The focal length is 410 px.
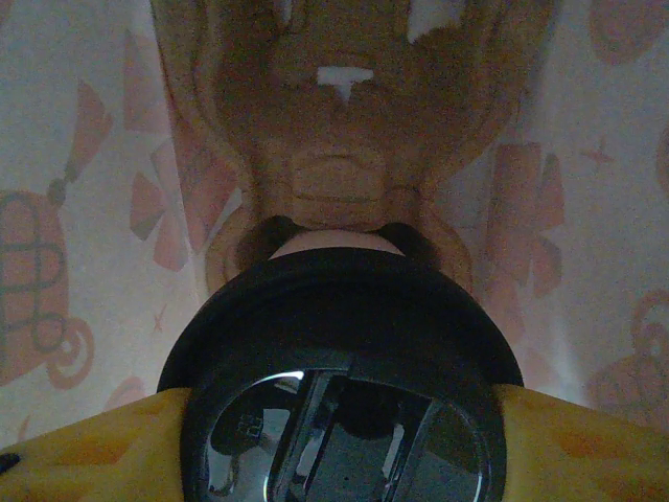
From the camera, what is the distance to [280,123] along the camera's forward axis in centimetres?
13.0

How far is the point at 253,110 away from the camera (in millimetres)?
129

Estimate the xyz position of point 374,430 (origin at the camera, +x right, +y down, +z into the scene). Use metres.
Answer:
(0.007, 0.032, 0.073)

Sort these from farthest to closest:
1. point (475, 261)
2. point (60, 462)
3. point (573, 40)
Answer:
point (475, 261) → point (573, 40) → point (60, 462)

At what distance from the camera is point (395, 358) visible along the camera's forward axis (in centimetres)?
6.5

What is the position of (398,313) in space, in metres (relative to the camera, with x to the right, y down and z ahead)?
(0.012, 0.011, 0.075)

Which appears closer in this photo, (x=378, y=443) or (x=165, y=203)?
(x=378, y=443)

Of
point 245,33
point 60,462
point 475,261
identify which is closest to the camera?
point 60,462

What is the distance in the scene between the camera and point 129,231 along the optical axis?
4.23 inches

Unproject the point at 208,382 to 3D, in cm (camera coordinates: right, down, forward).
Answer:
(-2.2, 2.2, 7.0)

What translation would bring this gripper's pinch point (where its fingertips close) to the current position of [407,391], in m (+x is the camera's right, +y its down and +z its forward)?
(0.011, -0.011, -0.024)

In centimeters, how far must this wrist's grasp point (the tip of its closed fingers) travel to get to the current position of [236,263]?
7.4

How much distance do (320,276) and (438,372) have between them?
1.07 inches

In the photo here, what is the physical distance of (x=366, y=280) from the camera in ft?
0.257

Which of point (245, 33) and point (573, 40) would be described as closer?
point (573, 40)

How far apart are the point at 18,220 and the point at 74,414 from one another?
1.82 inches

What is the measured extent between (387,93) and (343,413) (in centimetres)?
10.1

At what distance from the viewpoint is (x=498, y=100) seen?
12.1cm

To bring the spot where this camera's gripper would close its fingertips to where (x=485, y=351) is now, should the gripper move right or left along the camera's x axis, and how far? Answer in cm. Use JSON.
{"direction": "right", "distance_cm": 3.0}

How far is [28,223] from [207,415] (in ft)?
0.162

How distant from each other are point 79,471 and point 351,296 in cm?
5.0

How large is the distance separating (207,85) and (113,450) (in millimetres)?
98

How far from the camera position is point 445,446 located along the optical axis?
74 mm

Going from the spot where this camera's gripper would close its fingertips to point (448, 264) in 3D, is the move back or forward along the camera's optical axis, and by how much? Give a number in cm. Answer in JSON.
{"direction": "forward", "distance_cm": 6.2}

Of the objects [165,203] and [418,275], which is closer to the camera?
[418,275]

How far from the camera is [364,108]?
0.131 meters

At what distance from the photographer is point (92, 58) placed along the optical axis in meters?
0.088
